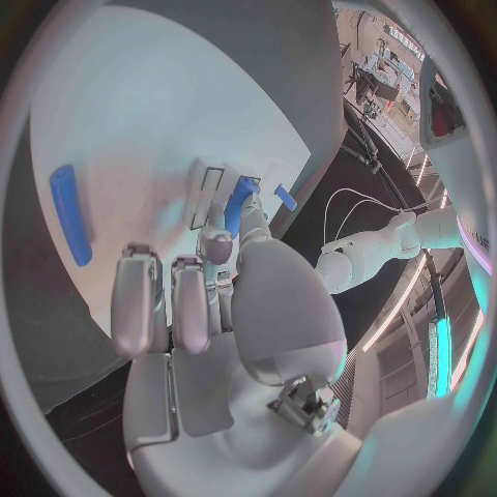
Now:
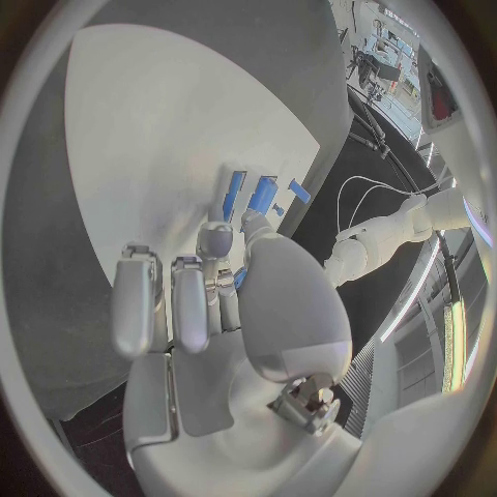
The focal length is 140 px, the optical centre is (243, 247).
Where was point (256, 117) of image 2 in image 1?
[240, 110]
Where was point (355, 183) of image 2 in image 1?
[344, 196]
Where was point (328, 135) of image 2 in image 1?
[320, 144]
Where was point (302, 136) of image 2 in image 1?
[292, 140]
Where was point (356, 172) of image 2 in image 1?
[346, 184]
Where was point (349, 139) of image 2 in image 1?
[341, 151]
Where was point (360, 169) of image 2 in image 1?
[350, 182]
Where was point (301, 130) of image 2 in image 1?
[292, 134]
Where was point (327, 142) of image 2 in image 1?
[319, 151]
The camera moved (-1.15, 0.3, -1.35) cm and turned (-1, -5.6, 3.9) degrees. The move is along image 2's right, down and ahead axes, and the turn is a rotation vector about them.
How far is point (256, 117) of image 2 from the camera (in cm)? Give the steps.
Match in image 1: (240, 110)
Lens distortion: too large to triangulate
Estimated depth ≈ 10.8 cm
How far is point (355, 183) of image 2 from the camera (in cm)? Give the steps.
Match in image 1: (344, 196)
Lens distortion: too large to triangulate
Estimated depth ≈ 53.8 cm
